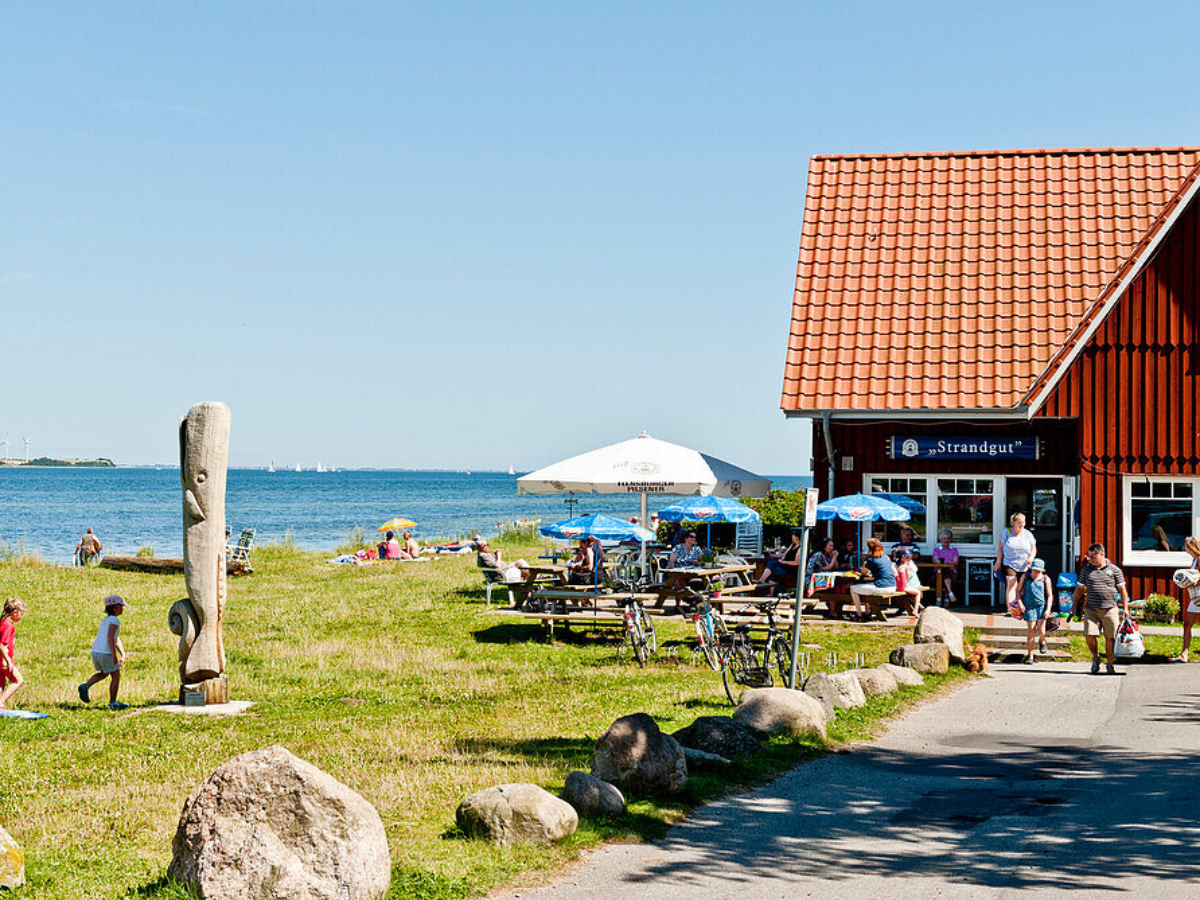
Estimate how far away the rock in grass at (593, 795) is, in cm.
914.8
